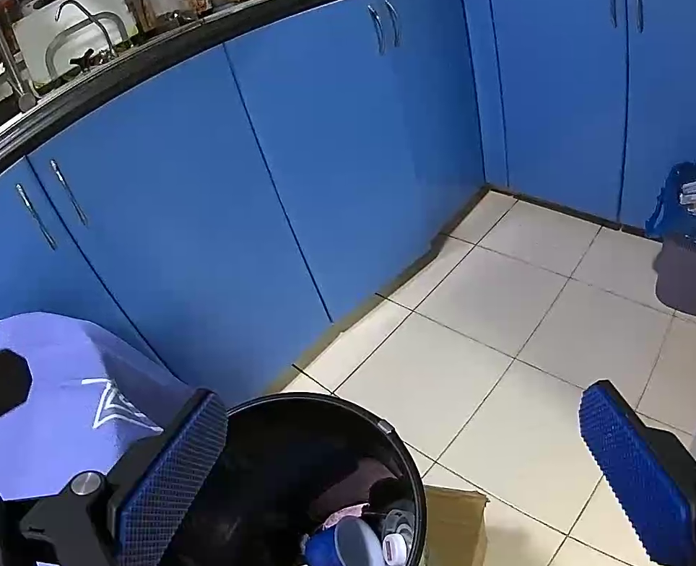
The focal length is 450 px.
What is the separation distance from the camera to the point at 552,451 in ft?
2.429

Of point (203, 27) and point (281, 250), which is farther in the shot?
point (281, 250)

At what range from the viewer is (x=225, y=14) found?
25.59 inches

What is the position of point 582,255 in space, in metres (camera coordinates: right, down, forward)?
(0.634, -0.070, 1.087)

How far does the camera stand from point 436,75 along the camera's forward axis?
1.021m

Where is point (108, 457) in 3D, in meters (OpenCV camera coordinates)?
(-0.174, 0.124, 0.266)

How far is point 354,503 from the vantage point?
1.583ft

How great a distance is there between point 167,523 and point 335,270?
952mm

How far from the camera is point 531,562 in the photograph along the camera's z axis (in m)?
0.601

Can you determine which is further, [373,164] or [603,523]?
[373,164]

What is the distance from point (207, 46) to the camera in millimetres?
628

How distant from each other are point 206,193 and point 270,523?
536 mm

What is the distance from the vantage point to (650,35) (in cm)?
69.3

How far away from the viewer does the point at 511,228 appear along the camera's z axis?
49.23 inches

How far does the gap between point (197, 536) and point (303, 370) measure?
0.711m

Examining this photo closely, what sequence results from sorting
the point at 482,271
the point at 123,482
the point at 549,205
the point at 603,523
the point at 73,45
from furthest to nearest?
the point at 549,205
the point at 482,271
the point at 73,45
the point at 603,523
the point at 123,482

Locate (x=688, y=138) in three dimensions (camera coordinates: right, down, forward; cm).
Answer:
(79.0, -33.7, 77.3)

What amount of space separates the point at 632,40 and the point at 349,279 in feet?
2.921

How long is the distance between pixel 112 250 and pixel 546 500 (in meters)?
0.855

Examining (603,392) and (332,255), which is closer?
(603,392)

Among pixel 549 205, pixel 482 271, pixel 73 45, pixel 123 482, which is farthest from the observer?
pixel 549 205

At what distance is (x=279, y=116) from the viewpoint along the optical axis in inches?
30.44

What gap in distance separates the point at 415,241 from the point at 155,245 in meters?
0.705
